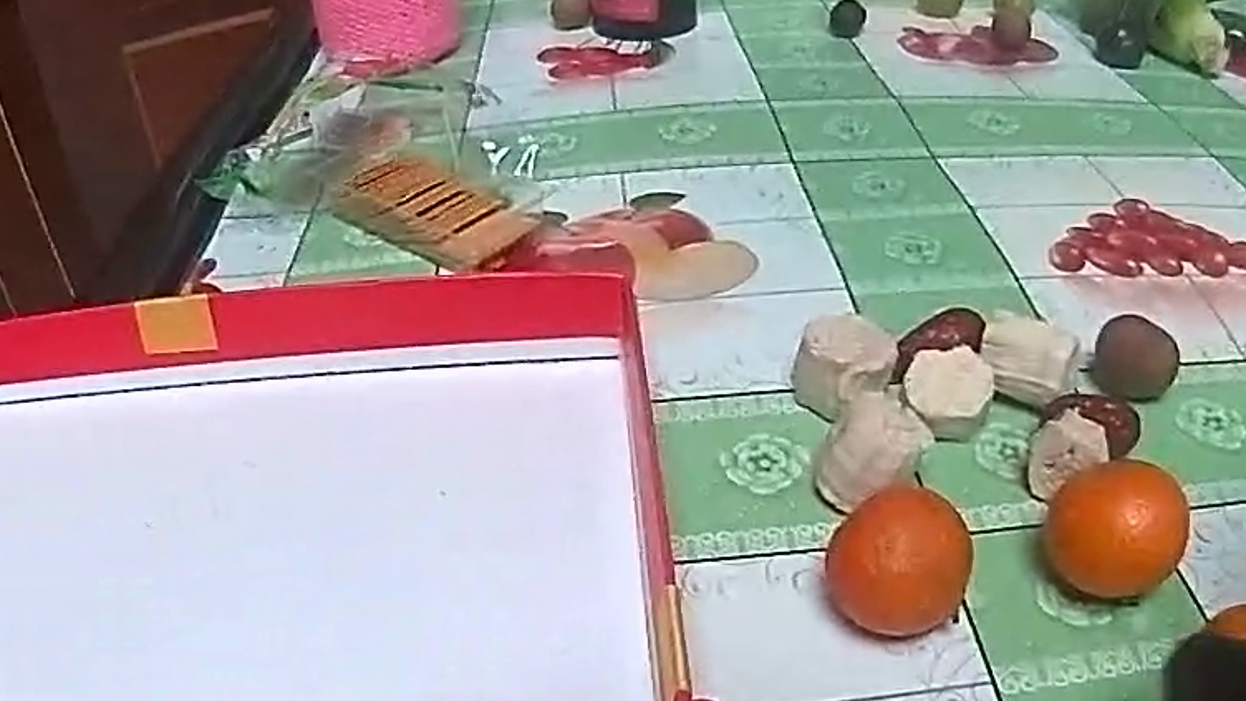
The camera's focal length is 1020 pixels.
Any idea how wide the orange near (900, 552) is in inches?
1.2 inches.
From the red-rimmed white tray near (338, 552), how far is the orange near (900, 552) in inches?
5.1 inches.
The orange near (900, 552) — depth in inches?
8.2 inches.
